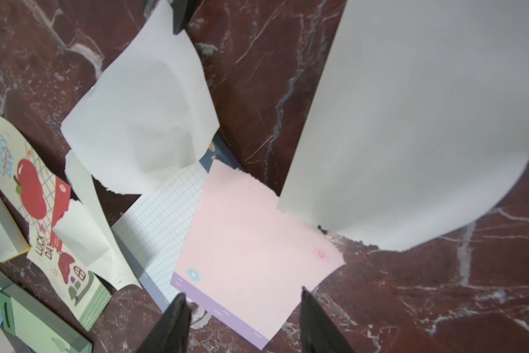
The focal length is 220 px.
Sideways, where's the thin apple-printed cover page @ (36, 192) compared to the fingertips?
(A) right 207 mm (B) left 207 mm
Answer: (B) left 207 mm
Is the pink page @ (252, 253) left or right of the gripper, and by how much?
Answer: Right 6 mm.
For the fingers to point straight at the pale sheet @ (139, 127), how much horizontal and vertical travel is needed?
(A) right 69 mm, up 50 mm (B) left 69 mm, down 50 mm (C) right 69 mm, down 50 mm (D) left 69 mm, up 50 mm
Answer: (D) left 69 mm, up 50 mm
Distance from the jaw tips to the pink page @ (252, 253) along the approach axis?
(A) 88 mm (B) 51 mm
Answer: (B) 51 mm
